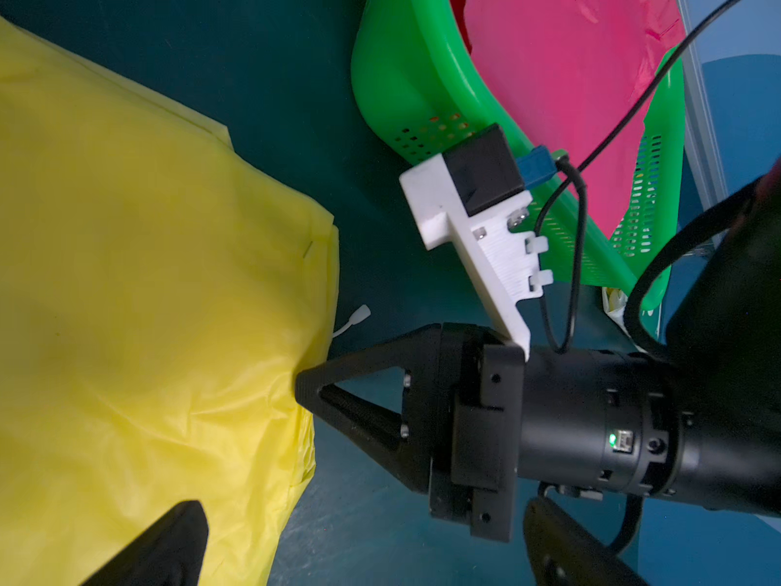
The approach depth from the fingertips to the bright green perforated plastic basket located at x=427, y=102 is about 13.0 centimeters.
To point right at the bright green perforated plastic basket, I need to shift 3.0 centimeters right and 9.8 centimeters up.
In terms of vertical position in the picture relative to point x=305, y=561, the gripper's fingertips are further up.
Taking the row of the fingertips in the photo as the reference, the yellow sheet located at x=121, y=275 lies above it.
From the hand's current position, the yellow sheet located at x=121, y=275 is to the left.
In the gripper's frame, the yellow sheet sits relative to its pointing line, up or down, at 3.6 centimeters up.
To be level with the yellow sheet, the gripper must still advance 6.6 centimeters.
